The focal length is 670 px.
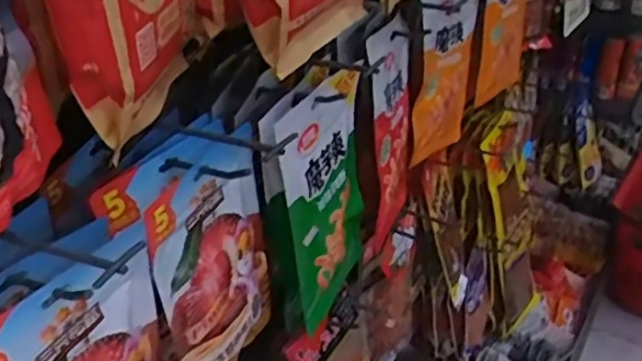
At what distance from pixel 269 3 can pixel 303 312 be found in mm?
319

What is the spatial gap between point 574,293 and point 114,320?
1349 mm

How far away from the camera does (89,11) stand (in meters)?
0.38

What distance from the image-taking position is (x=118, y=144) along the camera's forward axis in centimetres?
43.3

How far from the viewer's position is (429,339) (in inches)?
54.14

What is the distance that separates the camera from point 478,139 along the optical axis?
105.4 cm

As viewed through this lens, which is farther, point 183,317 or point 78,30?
point 183,317

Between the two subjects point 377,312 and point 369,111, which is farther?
point 377,312

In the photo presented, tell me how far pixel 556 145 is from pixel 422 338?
50.6 cm

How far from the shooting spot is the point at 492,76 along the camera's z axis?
102.0 centimetres

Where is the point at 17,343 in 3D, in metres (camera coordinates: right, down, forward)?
(-0.176, 0.095, 0.391)

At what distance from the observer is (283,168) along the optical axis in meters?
0.57

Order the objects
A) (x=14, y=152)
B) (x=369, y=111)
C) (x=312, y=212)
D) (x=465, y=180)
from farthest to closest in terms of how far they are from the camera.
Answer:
(x=465, y=180)
(x=369, y=111)
(x=312, y=212)
(x=14, y=152)

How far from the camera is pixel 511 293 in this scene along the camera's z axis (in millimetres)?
1355

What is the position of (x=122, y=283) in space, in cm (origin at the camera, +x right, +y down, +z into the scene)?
(-13.6, 7.0, 46.3)

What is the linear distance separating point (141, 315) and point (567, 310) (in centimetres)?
125.0

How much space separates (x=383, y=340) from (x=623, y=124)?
38.85 inches

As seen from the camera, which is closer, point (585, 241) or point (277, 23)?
point (277, 23)

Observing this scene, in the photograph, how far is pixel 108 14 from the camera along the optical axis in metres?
0.39

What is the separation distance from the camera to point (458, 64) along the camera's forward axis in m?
0.86

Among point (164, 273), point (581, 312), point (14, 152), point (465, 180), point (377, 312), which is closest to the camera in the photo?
point (14, 152)

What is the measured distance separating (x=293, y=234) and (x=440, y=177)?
0.43 m

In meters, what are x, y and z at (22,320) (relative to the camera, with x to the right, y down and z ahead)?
(-0.174, 0.082, 0.393)
